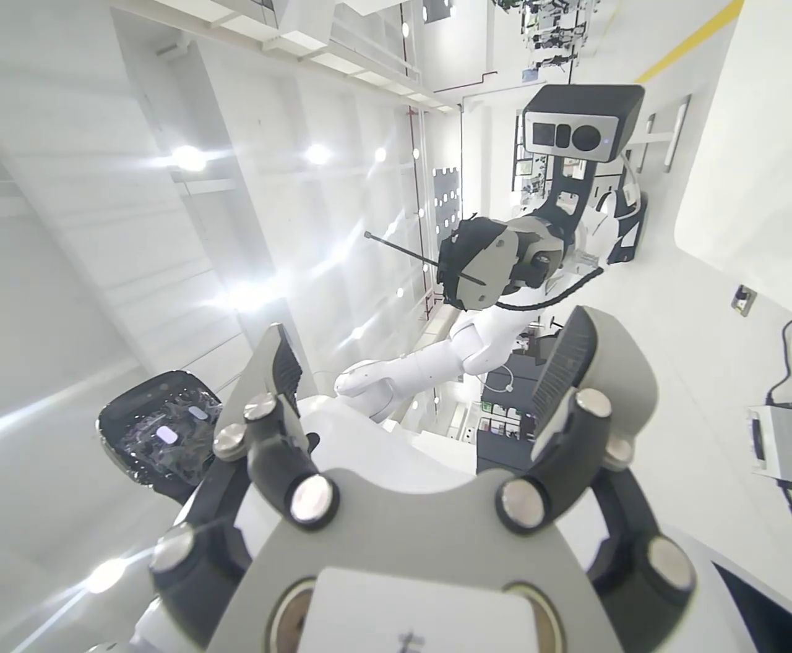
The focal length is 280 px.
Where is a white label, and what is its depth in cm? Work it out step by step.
Pixel: (359, 611)
Opposite edges: (309, 610), (532, 610)
Apparent size = 532 - 309 = 223 px
Physical size ~ 3.5 cm
Depth = focal length * physical size / apparent size = 280 * 3.5 / 223 = 4.4 cm
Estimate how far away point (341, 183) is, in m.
5.660
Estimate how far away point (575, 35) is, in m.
4.505
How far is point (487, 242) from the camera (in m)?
0.168
